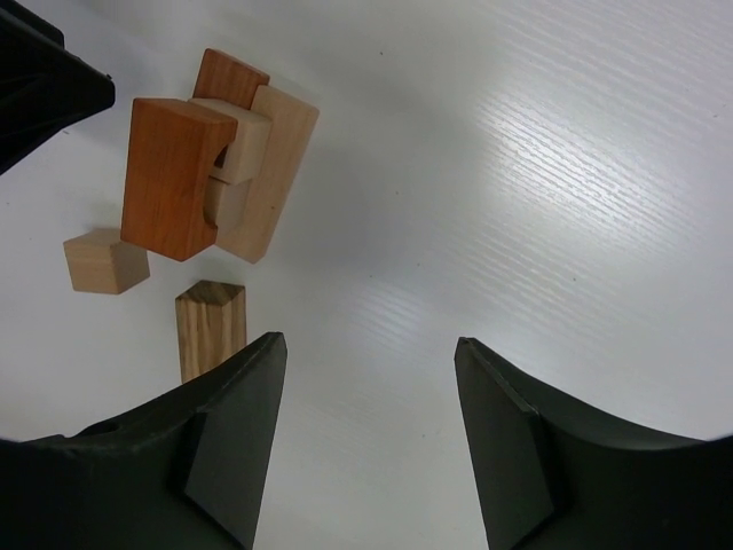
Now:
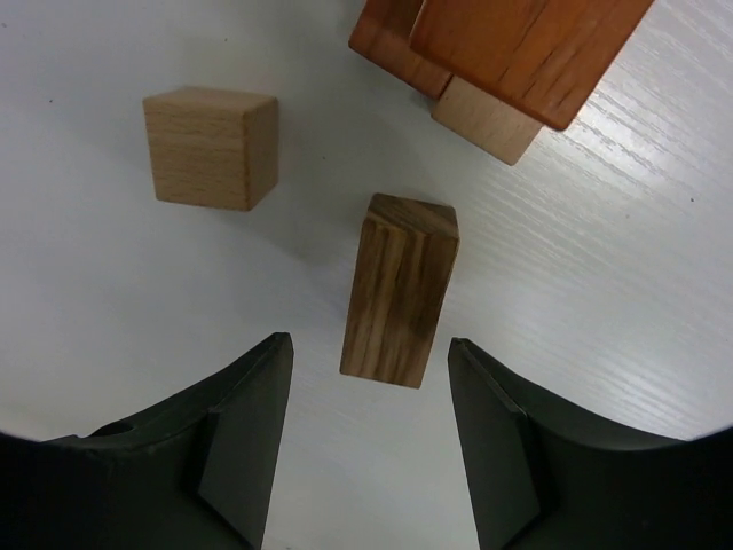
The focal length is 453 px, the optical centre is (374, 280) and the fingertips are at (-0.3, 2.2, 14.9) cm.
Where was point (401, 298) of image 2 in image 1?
[202, 338]
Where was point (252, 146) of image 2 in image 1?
[117, 261]
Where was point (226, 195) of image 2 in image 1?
[106, 286]
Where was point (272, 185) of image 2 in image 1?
[143, 278]
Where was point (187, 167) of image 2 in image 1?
[86, 273]
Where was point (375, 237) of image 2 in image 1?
[181, 305]
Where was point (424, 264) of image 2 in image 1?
[208, 319]
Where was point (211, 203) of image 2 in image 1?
[99, 291]
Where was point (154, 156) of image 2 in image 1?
[70, 268]
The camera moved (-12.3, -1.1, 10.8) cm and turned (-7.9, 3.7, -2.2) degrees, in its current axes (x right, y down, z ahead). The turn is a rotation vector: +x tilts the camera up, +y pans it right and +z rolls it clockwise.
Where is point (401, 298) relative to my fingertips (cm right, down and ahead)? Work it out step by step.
In image 1: (202, 338)
Lens distortion: small
Without the rotation = (202, 338) rotated by (7.9, -3.7, 2.2) degrees = (168, 269)
Parallax in x = 168 - 401 = -233 px
Pixels from centre = 168 - 374 = -206 px
Depth = (focal length × move right - pixels from centre × move ahead) / parallax = (453 × (-12.3) - (-206) × 10.8) / (-233) = (-5571.9 - (-2224.8)) / (-233) = -3347.1 / (-233) = 14.4 cm
Right of the camera = (x - centre x) × depth / focal length = (401 - 374) × 14.4 / 453 = 0.9 cm
Down from the camera = (y - centre y) × depth / focal length = (298 - 280) × 14.4 / 453 = 0.6 cm
From the fingertips = (right, down, depth) - fingertips = (0.9, 0.6, 14.4) - (-0.3, 2.2, 14.9) = (1.2, -1.6, -0.5) cm
If I closed now, would that point be between the fingertips? maybe
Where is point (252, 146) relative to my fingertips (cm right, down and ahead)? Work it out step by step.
In image 1: (117, 261)
Lens distortion: small
Without the rotation = (117, 261) rotated by (7.9, -3.7, 2.2) degrees = (74, 184)
Parallax in x = 74 - 252 = -178 px
Pixels from centre = 74 - 374 = -300 px
Depth = (focal length × move right - pixels from centre × move ahead) / parallax = (453 × (-12.3) - (-300) × 10.8) / (-178) = (-5571.9 - (-3240)) / (-178) = -2331.9 / (-178) = 13.1 cm
Right of the camera = (x - centre x) × depth / focal length = (252 - 374) × 13.1 / 453 = -3.5 cm
Down from the camera = (y - centre y) × depth / focal length = (146 - 280) × 13.1 / 453 = -3.9 cm
From the fingertips = (right, down, depth) - fingertips = (-3.5, -3.9, 13.1) - (-0.3, 2.2, 14.9) = (-3.2, -6.1, -1.8) cm
If I closed now, would that point be between the fingertips? no
